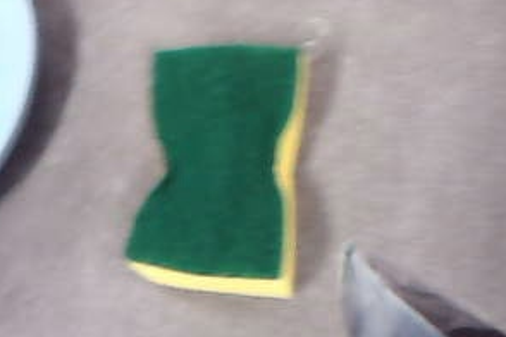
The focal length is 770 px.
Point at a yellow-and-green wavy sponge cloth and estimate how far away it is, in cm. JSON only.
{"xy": [221, 165], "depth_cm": 31.4}
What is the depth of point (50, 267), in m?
0.365
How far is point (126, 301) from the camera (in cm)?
34.5
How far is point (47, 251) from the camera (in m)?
0.369
